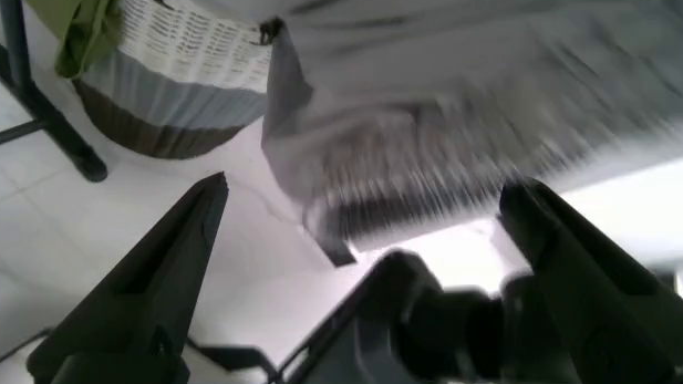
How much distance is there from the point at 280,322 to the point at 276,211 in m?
0.273

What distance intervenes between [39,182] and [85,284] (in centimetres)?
20.6

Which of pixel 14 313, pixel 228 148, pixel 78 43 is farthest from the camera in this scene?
pixel 228 148

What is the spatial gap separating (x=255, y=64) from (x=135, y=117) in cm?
27.1

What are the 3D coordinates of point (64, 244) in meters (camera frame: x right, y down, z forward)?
(-0.499, 0.094, 0.630)

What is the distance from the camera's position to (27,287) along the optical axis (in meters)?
0.581

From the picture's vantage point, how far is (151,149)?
73.7 centimetres

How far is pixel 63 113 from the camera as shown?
0.678m

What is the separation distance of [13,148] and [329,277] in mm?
731

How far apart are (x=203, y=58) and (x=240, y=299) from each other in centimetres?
53.8

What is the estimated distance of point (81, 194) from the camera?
2.193 ft

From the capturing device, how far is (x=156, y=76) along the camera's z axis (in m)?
0.518

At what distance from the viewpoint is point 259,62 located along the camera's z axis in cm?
52.1

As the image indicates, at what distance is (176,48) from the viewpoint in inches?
18.33

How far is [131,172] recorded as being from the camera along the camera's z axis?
2.407 feet

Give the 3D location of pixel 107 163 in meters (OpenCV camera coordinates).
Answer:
(-0.474, -0.058, 0.713)

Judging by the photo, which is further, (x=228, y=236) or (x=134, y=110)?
(x=228, y=236)

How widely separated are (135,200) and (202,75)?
1.144 feet

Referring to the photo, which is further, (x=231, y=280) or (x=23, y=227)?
(x=231, y=280)

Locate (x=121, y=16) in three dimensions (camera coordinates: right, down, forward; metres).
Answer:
(-0.257, -0.206, 0.410)

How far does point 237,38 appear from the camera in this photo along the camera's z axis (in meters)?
0.469

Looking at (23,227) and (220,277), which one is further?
(220,277)

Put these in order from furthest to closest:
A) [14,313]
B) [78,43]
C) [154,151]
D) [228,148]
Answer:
[228,148] > [154,151] > [14,313] > [78,43]
